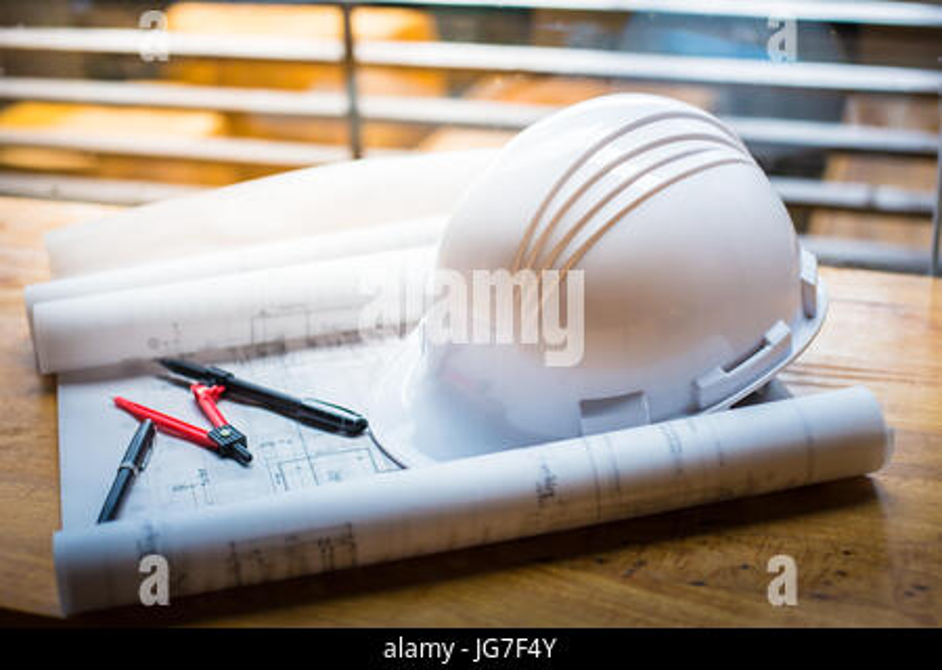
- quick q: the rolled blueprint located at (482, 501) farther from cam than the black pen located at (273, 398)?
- No
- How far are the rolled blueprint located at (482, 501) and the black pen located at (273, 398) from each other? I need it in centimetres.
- 20.9 centimetres
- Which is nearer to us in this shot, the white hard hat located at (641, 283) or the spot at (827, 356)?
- The white hard hat located at (641, 283)
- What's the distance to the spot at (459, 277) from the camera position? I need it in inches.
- 40.7 inches
